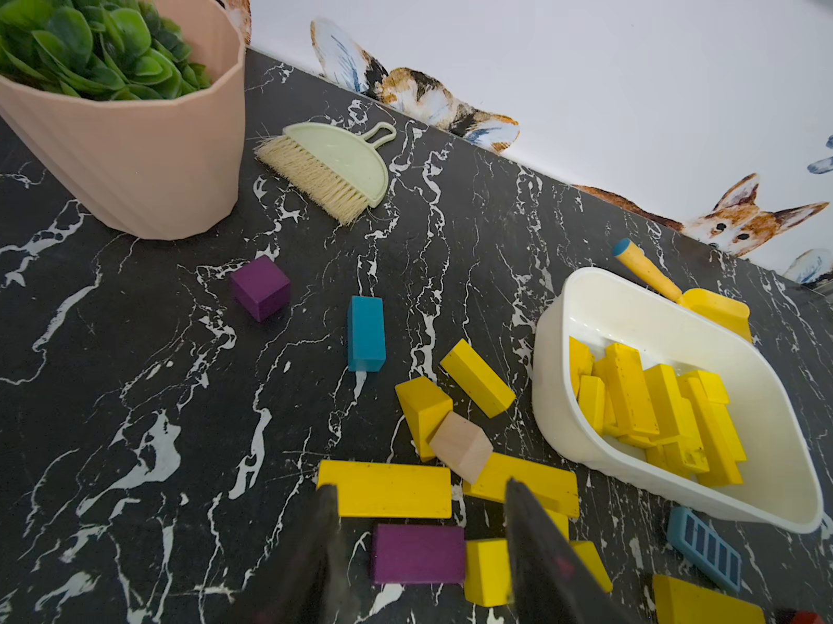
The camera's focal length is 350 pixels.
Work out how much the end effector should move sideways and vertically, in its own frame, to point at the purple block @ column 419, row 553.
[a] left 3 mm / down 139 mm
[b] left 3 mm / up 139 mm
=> [a]
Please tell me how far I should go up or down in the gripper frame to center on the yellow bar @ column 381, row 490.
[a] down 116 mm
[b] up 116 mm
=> [a]
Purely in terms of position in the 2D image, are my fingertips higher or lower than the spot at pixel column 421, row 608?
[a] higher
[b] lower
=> [a]
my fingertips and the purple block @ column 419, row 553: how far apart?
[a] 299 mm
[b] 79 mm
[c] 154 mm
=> [c]
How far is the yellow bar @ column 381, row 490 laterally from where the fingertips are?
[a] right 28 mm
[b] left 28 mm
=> [b]
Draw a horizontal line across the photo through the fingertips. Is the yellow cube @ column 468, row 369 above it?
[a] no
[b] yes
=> [b]
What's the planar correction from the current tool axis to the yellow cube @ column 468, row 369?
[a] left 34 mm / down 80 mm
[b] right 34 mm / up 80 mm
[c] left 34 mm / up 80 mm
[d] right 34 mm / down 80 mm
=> [d]
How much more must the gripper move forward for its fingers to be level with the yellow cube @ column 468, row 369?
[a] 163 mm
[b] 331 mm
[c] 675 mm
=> [a]
